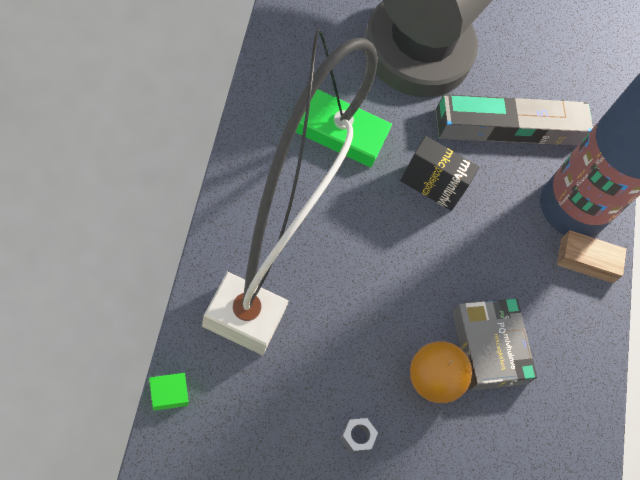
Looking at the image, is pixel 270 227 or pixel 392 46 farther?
pixel 392 46

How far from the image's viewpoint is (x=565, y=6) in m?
1.249

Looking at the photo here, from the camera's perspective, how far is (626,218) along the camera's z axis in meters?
1.125

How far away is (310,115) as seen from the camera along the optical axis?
1.079m

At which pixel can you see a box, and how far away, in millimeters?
(494, 343), 997 millimeters

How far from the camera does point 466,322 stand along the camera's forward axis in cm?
100.2

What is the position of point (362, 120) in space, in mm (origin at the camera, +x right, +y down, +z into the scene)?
(50, -142, 1088)

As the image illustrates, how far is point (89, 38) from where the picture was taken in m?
2.036

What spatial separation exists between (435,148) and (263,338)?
0.295 m

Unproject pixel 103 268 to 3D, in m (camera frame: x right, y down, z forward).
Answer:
(-0.431, 0.057, 1.823)

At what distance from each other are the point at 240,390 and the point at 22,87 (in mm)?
1240

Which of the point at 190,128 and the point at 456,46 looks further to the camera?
the point at 190,128

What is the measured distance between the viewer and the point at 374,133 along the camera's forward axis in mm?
1083

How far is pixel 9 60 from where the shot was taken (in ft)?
6.494

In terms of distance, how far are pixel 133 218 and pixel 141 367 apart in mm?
316

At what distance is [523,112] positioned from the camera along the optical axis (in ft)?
3.675

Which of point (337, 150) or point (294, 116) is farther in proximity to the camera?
point (337, 150)

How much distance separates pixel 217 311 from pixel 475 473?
1.050ft
